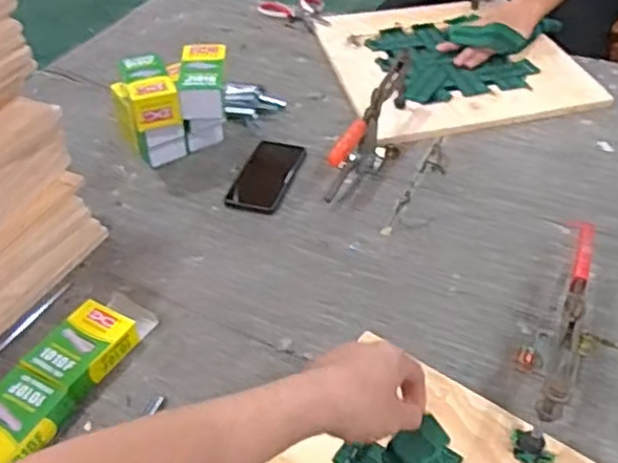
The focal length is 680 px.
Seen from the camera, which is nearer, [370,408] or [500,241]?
[370,408]

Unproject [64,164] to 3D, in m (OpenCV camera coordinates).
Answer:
(-0.323, -0.088, 0.888)

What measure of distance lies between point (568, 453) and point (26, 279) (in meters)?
0.631

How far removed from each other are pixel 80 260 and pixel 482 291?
513mm

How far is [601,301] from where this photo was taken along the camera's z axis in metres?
0.816

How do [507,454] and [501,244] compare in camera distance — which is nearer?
[507,454]

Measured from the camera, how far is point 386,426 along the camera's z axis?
0.506 meters

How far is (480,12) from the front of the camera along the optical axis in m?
1.328

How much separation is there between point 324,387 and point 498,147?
694 millimetres

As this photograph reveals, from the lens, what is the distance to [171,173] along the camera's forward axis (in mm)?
1038

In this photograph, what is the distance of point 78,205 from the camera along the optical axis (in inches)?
34.30

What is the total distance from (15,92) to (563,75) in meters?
0.880

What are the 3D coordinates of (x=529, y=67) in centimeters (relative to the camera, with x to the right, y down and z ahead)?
(37.8, -28.0, 122.1)

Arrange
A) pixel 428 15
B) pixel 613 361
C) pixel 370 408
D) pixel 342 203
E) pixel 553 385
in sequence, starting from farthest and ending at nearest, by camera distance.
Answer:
pixel 428 15 → pixel 342 203 → pixel 613 361 → pixel 553 385 → pixel 370 408

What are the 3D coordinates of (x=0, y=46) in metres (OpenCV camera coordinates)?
(-0.326, -0.194, 0.714)

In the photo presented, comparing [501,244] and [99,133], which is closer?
[501,244]

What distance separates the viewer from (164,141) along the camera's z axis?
39.83 inches

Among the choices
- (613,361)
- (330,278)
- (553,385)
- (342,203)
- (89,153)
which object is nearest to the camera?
(553,385)

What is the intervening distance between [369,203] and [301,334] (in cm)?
25.5

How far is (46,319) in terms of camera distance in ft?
2.638

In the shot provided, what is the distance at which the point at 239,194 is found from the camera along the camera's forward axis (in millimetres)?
989

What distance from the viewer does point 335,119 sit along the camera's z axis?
1.149 m

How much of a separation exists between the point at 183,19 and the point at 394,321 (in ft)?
3.117
